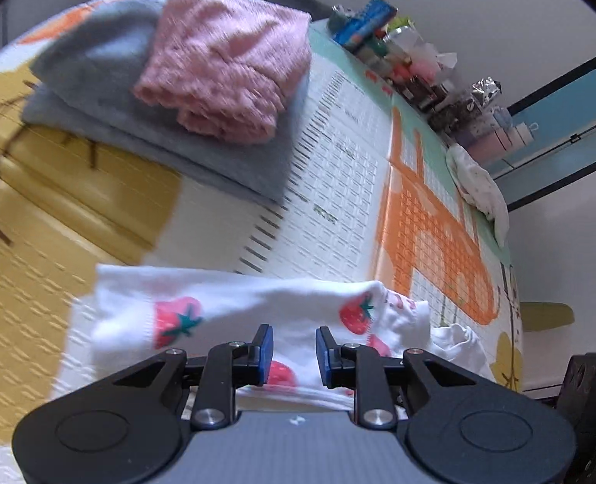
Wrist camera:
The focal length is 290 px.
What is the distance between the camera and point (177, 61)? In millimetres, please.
About 155 mm.
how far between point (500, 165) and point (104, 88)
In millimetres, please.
I get 2304 mm.
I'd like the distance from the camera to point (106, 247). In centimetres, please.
Looks like 16.2 cm.
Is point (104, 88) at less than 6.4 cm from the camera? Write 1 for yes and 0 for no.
0
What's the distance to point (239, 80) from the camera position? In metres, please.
Somewhere near 0.172 m.
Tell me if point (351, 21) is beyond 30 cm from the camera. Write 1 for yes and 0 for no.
1
